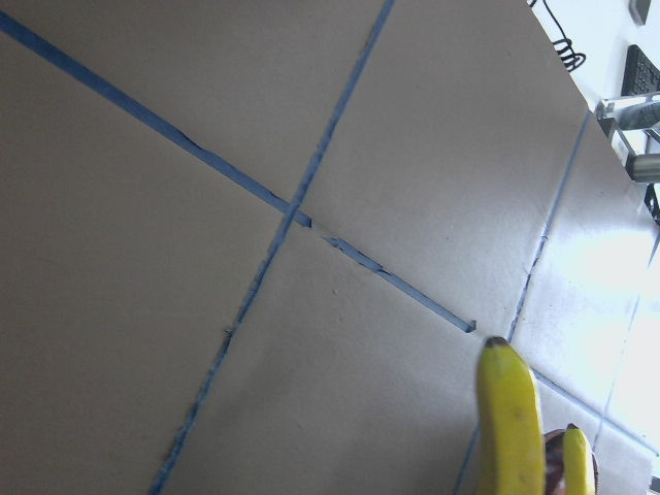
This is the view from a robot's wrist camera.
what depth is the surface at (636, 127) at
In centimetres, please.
90 centimetres.
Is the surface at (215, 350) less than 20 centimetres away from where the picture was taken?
No.
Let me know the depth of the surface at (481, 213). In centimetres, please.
58 centimetres.
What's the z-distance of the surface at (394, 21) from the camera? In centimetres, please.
46 centimetres.
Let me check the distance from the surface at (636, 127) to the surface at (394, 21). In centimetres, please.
68 centimetres.
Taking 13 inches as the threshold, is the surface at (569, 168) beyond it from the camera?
Yes.
